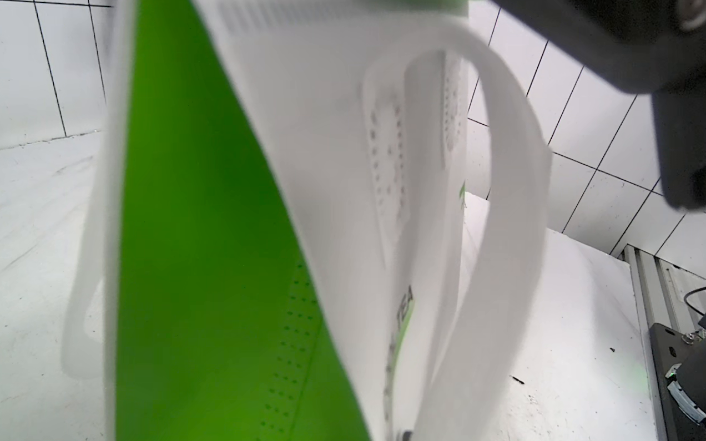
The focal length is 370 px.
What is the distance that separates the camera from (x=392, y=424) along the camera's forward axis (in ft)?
0.259

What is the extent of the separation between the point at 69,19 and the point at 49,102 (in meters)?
0.100

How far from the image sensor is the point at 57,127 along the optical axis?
0.535 metres

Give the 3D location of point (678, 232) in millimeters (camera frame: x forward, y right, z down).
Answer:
(509, 480, 16)

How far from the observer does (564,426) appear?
0.909ft

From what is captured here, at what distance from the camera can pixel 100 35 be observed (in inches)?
21.17

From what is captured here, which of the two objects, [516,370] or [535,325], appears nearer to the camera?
[516,370]

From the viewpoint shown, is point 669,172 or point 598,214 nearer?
point 669,172

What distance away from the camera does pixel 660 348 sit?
35.9 centimetres

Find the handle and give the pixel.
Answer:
(513, 191)

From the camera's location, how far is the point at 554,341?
35.5 centimetres

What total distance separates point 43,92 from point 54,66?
34mm

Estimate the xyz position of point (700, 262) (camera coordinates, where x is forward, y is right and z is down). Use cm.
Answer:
(50.6, 51.4, 5.8)

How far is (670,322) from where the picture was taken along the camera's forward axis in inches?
16.21

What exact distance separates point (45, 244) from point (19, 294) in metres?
0.059

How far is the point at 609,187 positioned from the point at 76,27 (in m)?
0.755

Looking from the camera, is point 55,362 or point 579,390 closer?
point 55,362

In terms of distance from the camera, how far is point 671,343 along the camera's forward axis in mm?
367
